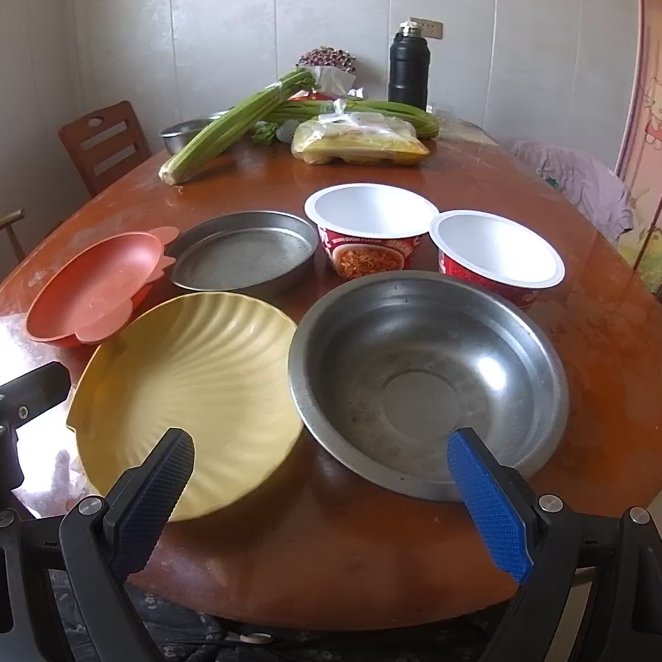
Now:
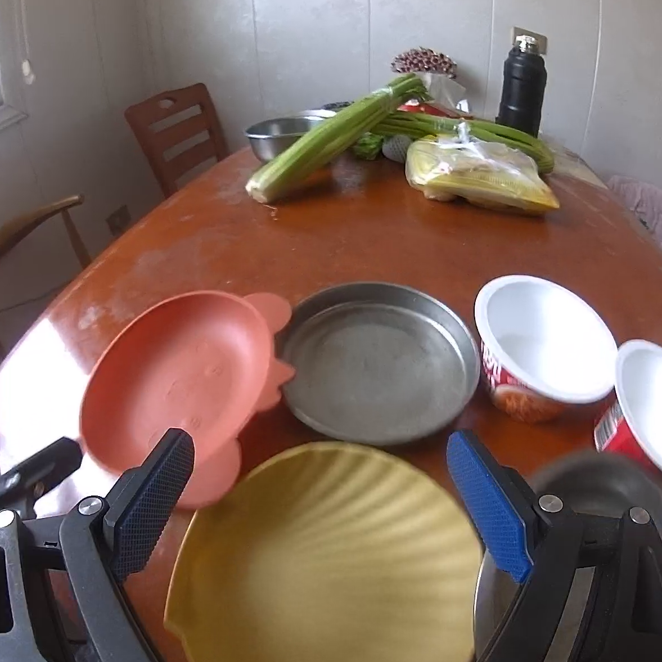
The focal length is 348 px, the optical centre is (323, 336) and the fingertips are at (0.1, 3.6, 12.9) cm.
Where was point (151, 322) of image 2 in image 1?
[79, 263]
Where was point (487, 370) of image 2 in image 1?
[324, 243]
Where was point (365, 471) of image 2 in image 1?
[221, 307]
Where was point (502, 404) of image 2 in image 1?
[342, 269]
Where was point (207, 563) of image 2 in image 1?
[106, 389]
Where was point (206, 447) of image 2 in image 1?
[108, 311]
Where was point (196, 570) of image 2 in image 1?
[97, 394]
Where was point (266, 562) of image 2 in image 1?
[149, 388]
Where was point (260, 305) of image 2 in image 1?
[157, 233]
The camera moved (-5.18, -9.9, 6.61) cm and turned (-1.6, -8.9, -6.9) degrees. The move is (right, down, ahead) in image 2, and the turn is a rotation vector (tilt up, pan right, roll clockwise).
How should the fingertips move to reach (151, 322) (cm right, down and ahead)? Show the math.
In image 1: (79, 263)
Lens distortion: too large to triangulate
Estimated depth: about 24.8 cm
Right of the camera: about -13.4 cm
Down from the camera: about -1.1 cm
Offset = (right, down, depth) - fingertips = (-13.4, -1.1, 24.8) - (0.1, 3.6, 12.9) = (-13.5, -4.7, 11.9) cm
Between the fingers? no
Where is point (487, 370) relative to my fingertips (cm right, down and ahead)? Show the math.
In image 1: (324, 243)
Lens distortion: large, but it has little effect on this depth
Corrected for the turn = (324, 243) rotated by (1.6, 8.9, 6.9) degrees = (391, 235)
Disparity in y = 235 - 370 = -135 px
Pixels from centre = 235 - 336 = -101 px
Depth = (focal length * move down - pixels from centre * move ahead) / disparity = (348 * (-9.9) - (-101) * 6.61) / (-135) = (-3445.2 - (-667.61)) / (-135) = -2777.59 / (-135) = 20.6 cm
Right of the camera: about 10.6 cm
Down from the camera: about 2.2 cm
Offset = (right, down, depth) - fingertips = (10.6, 2.2, 20.6) - (0.1, 3.6, 12.9) = (10.5, -1.4, 7.7) cm
Between the fingers? no
